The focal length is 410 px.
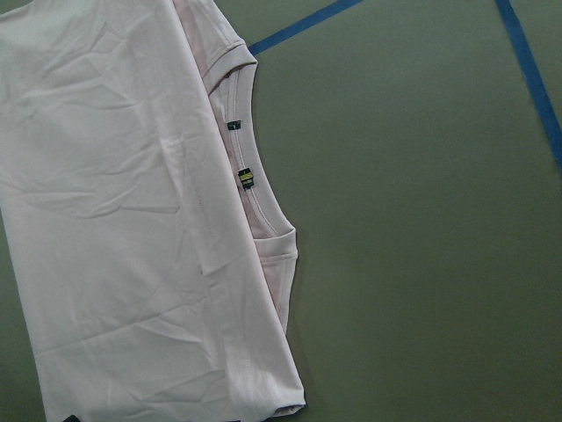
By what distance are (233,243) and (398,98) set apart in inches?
7.39

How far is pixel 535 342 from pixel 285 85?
0.911 ft

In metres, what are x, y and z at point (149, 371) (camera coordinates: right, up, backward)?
(-0.131, -0.160, -0.402)

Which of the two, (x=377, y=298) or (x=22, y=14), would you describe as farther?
(x=22, y=14)

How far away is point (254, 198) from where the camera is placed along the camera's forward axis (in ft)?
1.197

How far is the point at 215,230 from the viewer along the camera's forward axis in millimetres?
375

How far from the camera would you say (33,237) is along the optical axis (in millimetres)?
457

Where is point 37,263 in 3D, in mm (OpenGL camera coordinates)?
(-275, -60, -455)

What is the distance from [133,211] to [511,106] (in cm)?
34.5

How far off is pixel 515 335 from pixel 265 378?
0.666 feet

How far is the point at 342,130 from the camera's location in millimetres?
338

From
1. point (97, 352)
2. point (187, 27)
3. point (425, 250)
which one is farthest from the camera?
point (97, 352)

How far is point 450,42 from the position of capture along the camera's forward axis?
1.014 ft

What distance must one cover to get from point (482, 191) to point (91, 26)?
0.415 metres

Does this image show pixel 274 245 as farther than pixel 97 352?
No

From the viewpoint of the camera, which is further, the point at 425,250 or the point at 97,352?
the point at 97,352

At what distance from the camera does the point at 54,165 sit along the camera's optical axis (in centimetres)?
44.7

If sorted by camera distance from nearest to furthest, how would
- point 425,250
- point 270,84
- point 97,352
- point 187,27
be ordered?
point 425,250, point 270,84, point 187,27, point 97,352

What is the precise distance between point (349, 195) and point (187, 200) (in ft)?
0.507

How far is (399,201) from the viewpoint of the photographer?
1.056 ft

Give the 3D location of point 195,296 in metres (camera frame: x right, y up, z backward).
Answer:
(-0.082, -0.082, -0.385)

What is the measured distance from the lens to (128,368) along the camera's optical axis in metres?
0.410

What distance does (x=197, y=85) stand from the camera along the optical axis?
0.378 m
